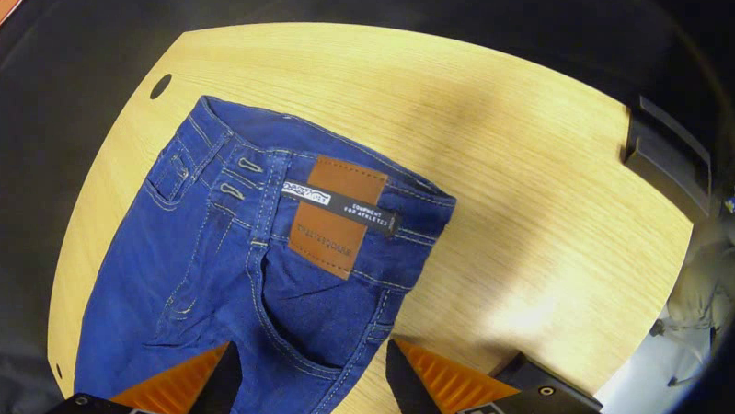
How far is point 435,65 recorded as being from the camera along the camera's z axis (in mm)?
193

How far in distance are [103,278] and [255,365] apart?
0.29 metres

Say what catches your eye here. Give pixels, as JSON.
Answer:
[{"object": "waist", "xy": [321, 166]}]

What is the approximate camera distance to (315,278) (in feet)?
0.52

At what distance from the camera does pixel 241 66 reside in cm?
28.2

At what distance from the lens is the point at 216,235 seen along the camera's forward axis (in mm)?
186

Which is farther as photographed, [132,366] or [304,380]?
[132,366]

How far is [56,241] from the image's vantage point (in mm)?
377

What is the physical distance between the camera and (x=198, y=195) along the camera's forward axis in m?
0.22

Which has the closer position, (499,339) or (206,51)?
(499,339)

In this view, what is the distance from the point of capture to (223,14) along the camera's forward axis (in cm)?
44.9

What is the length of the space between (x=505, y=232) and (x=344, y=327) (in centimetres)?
10.5

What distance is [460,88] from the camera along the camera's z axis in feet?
0.60

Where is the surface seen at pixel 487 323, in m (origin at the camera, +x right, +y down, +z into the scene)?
(0.067, 0.067, 0.138)

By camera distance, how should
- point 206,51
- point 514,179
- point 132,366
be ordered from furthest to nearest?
point 206,51 > point 132,366 > point 514,179

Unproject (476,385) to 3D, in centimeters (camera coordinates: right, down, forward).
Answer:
(4.6, 7.4, 8.8)

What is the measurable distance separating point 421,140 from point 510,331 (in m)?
0.14

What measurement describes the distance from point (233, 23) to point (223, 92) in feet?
1.28
